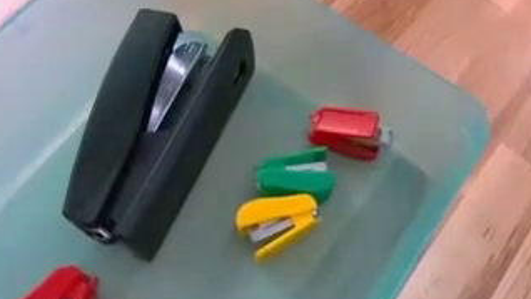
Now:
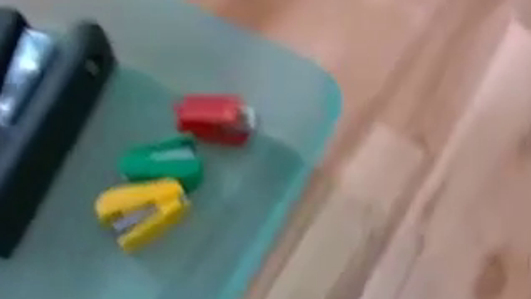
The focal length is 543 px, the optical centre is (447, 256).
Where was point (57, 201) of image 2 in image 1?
[195, 206]
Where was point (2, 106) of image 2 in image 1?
[155, 111]
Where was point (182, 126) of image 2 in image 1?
[316, 138]
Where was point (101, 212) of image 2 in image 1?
[240, 224]
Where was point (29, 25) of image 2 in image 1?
[182, 30]
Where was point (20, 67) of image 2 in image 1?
[173, 73]
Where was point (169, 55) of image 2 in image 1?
[309, 65]
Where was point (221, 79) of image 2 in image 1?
[357, 92]
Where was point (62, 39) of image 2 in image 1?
[215, 46]
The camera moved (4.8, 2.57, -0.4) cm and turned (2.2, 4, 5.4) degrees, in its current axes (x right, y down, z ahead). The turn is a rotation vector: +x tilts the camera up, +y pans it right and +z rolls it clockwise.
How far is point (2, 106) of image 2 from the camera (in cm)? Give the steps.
In image 1: (155, 111)
Lens distortion: too large to triangulate
Depth ≈ 25.2 cm
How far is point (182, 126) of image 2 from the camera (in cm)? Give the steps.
In image 1: (316, 138)
Lens distortion: small
With the camera's turn undone = (316, 138) rotated by (-2.2, -4, -5.4) degrees = (267, 172)
Shift in x = 267 - 182 = 85 px
Pixels from centre = 267 - 447 = -180 px
Depth = (focal length · move right - pixels from centre · move ahead) / shift = (543 · 4.8 - (-180) · (-0.4)) / 85 = (2606.4 - 72) / 85 = 2534.4 / 85 = 29.8 cm
